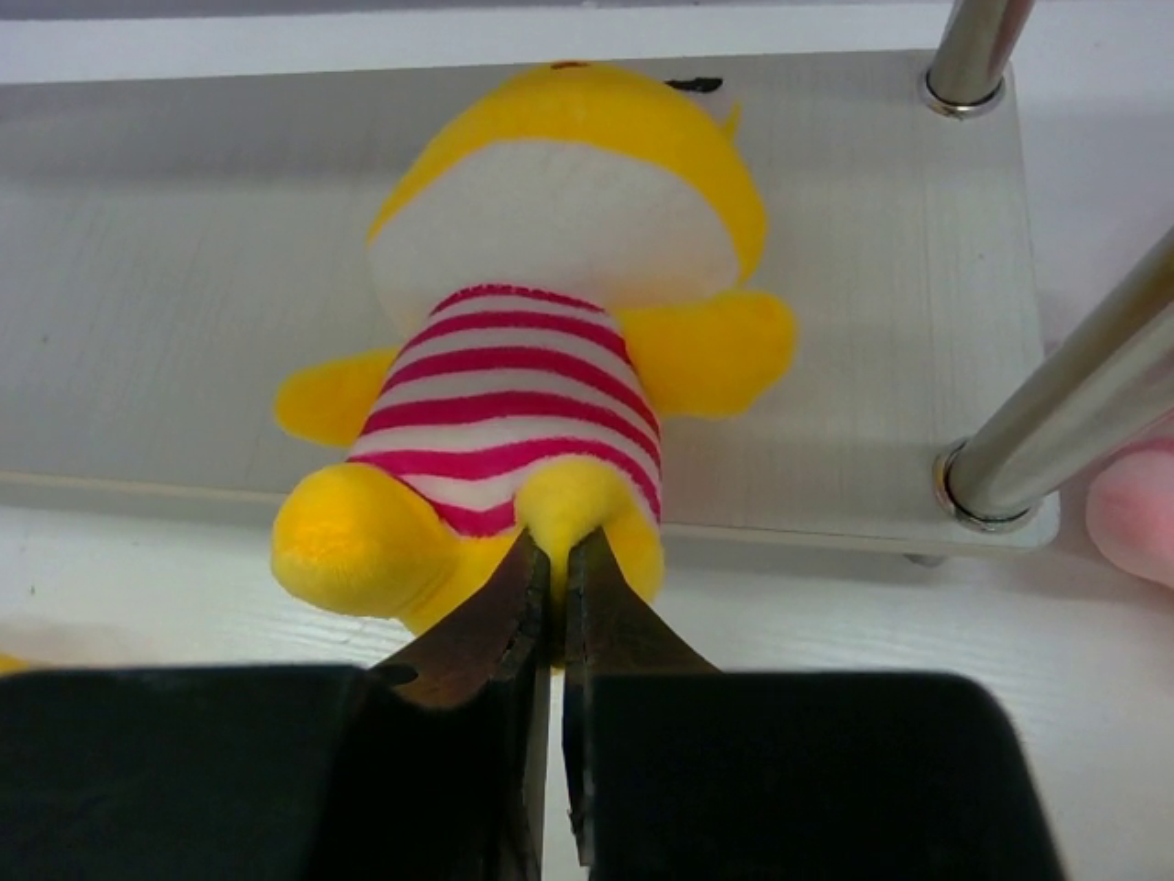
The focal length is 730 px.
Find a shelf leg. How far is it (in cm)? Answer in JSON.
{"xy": [1103, 386], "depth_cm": 14.0}
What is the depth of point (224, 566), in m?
0.317
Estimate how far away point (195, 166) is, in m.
0.316
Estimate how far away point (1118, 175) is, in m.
0.320
